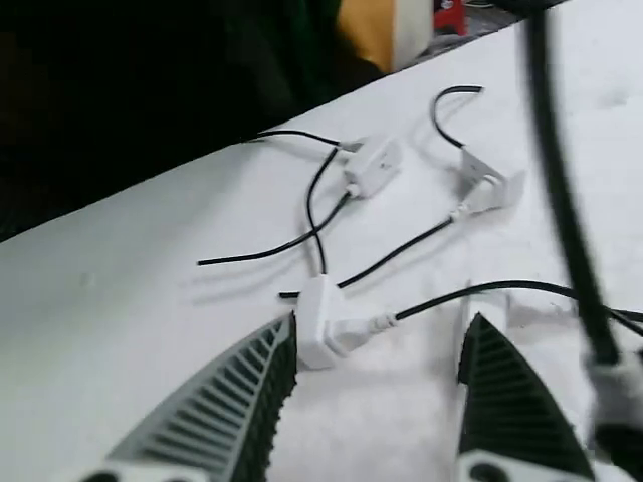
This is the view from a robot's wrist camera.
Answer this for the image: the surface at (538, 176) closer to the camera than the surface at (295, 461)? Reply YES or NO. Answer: NO
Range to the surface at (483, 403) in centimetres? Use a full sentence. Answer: The estimated depth of the surface at (483, 403) from the camera is 9.3 cm.
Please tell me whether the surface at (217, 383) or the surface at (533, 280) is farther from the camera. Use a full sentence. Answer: Comparing the surface at (533, 280) and the surface at (217, 383), the more distant object is the surface at (533, 280).
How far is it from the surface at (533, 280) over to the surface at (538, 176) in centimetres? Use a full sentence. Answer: A string stretched from the surface at (533, 280) to the surface at (538, 176) would measure 7.8 cm.
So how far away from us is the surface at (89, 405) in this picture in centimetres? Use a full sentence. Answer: In this image, the depth of the surface at (89, 405) is roughly 27.1 cm.
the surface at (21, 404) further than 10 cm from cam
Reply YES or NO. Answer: YES
